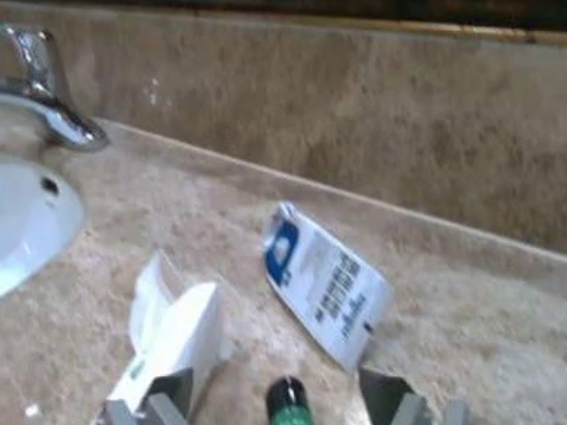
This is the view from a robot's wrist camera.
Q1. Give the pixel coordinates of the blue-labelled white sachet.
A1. (x=323, y=283)

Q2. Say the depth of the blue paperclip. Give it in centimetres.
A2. not in the image

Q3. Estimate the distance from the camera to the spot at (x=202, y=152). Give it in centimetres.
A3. roughly 57.5 cm

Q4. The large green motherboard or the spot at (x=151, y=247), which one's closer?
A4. not in frame

